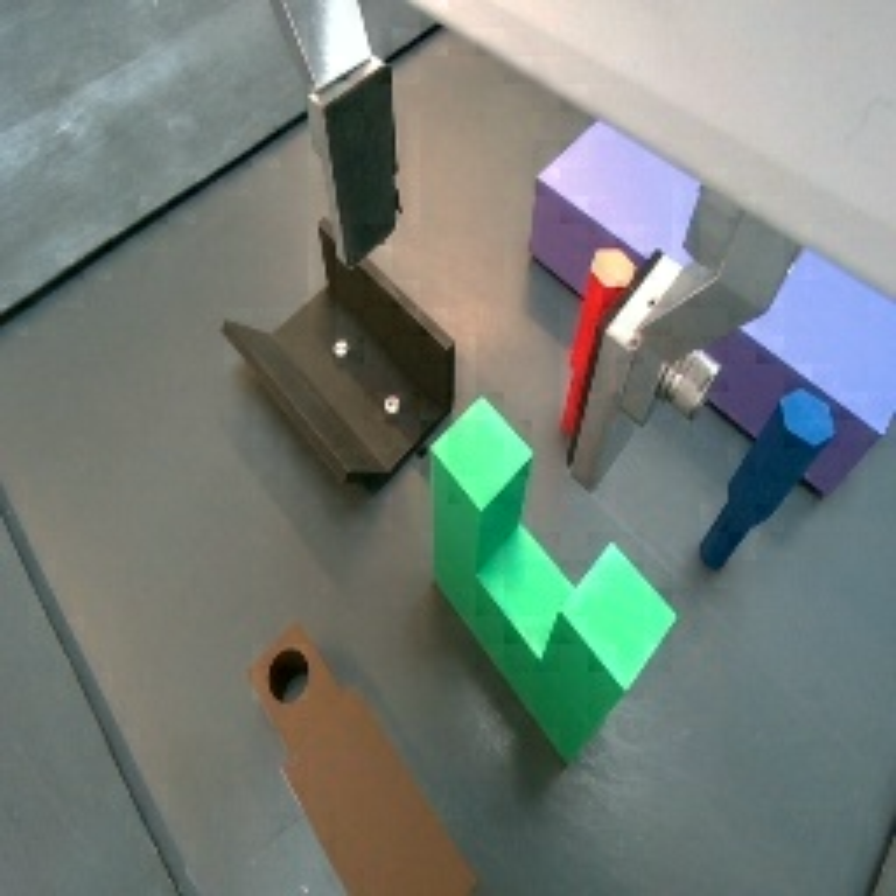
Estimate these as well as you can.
Range to the blue peg? Reply in plain English. As far as I can tell, the blue peg is 25.6 centimeters from the camera.
Looking at this picture, how long is the blue peg? Reply in plain English. The longest measurement of the blue peg is around 9.9 centimeters.
Find the distance between the fixture and the camera. Reply in plain English. The depth at the fixture is 36.5 centimeters.
